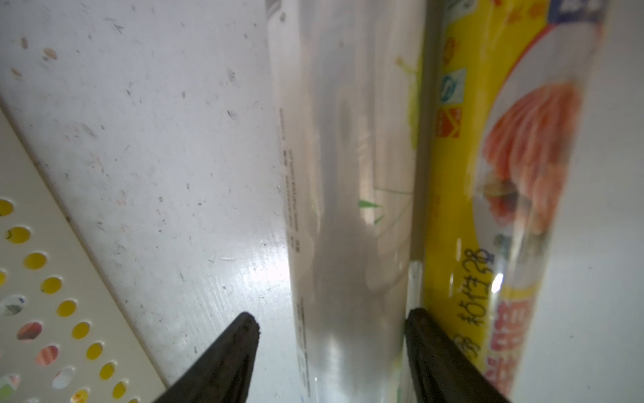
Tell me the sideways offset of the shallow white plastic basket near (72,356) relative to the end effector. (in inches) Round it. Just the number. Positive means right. -5
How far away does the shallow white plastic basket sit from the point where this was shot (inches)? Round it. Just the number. 5
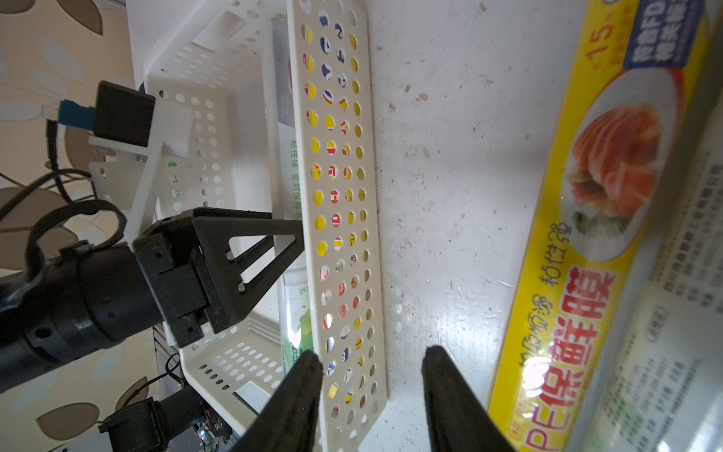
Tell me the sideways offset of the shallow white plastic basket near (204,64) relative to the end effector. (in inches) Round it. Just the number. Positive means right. -6
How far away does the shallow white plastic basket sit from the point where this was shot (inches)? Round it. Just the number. 10
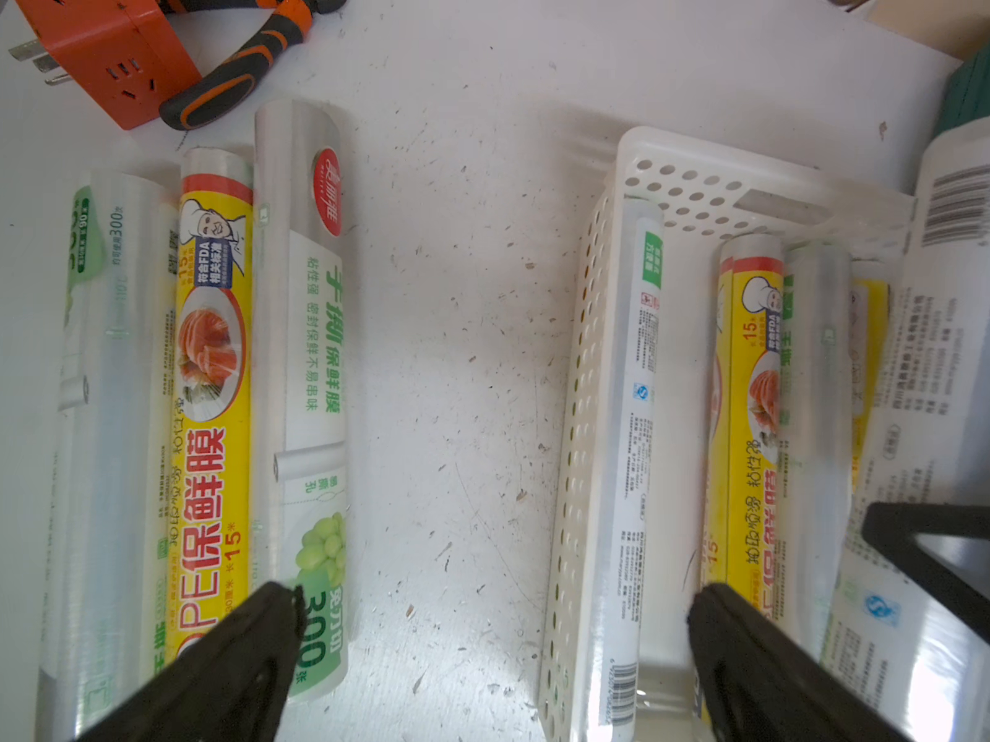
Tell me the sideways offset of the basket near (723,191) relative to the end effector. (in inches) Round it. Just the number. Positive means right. +6
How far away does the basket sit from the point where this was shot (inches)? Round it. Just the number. 10
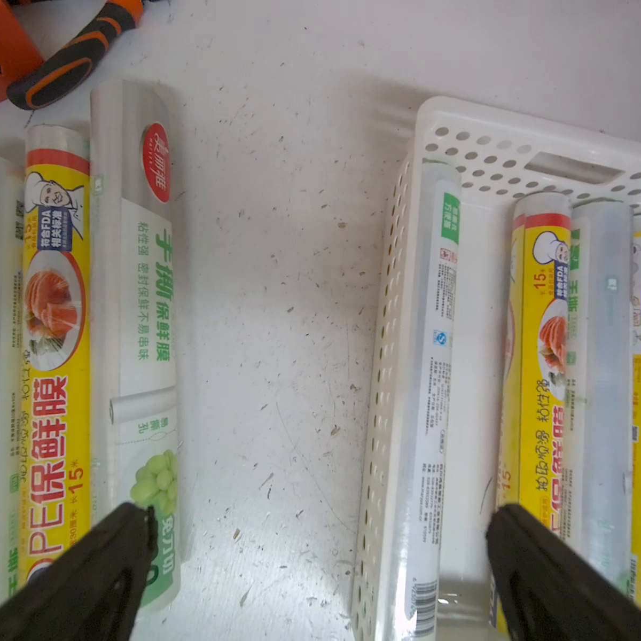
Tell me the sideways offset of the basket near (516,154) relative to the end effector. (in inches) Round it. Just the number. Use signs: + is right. +5
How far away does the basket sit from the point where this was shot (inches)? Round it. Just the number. 10
